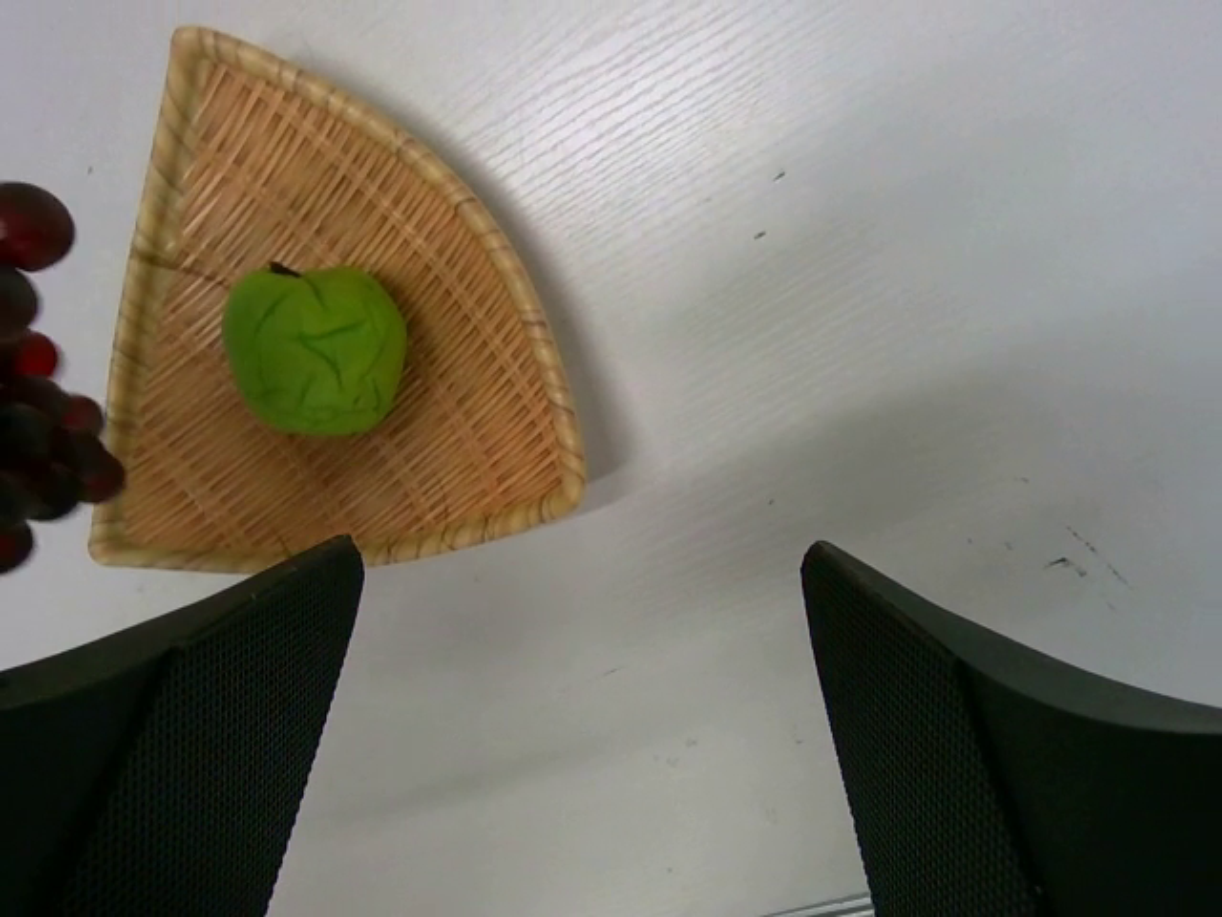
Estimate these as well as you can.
I need the width of the round green fruit.
1. 0.13 m
2. 0.07 m
=> 2
What's the 3D distance the round green fruit at [316, 339] to the fruit bowl at [273, 167]?
1. 0.09 m
2. 0.05 m
=> 1
